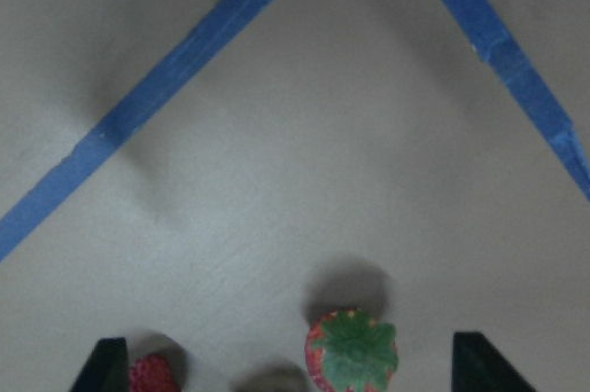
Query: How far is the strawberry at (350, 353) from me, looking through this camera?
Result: 17.1 cm
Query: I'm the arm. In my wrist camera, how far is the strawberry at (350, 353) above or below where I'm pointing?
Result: down 0.7 cm
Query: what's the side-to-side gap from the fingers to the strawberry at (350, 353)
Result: right 2.1 cm
